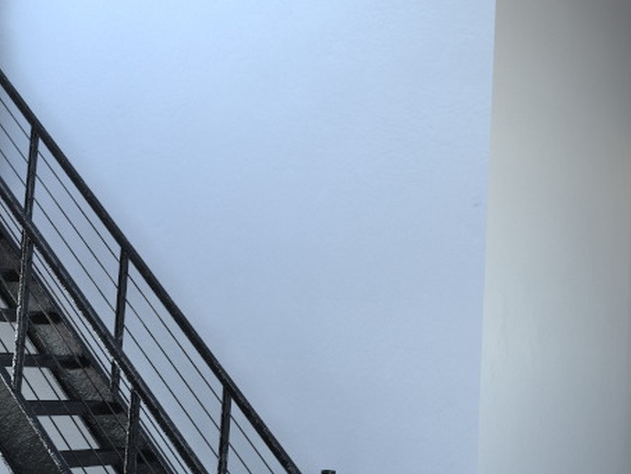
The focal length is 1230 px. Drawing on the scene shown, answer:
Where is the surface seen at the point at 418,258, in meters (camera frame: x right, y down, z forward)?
(0.40, 0.08, 4.73)

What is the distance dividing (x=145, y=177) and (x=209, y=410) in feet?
3.51

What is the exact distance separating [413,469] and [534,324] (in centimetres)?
84

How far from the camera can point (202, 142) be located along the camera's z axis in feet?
17.4

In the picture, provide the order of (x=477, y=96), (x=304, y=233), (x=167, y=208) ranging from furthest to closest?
(x=167, y=208), (x=304, y=233), (x=477, y=96)

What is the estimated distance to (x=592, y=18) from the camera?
5736 millimetres

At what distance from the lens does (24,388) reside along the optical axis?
565 cm

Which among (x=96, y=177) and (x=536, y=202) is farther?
(x=96, y=177)

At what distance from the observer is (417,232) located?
4746 mm

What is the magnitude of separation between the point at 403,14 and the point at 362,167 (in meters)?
0.63

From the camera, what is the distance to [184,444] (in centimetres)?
415

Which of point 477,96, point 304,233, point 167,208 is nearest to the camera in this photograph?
point 477,96

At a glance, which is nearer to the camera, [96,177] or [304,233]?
[304,233]

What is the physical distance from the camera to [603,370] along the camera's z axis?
586 centimetres

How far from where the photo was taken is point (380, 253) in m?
4.81

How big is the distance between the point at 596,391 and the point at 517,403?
1.03m

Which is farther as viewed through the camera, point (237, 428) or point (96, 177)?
point (96, 177)

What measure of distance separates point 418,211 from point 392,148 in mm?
281

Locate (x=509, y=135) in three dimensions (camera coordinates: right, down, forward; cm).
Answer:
(76, -40, 480)

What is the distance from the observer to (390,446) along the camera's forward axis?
470 centimetres

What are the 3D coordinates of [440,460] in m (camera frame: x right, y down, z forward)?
(0.47, 0.83, 4.59)

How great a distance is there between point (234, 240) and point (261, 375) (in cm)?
58

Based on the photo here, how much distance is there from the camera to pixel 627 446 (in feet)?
20.3
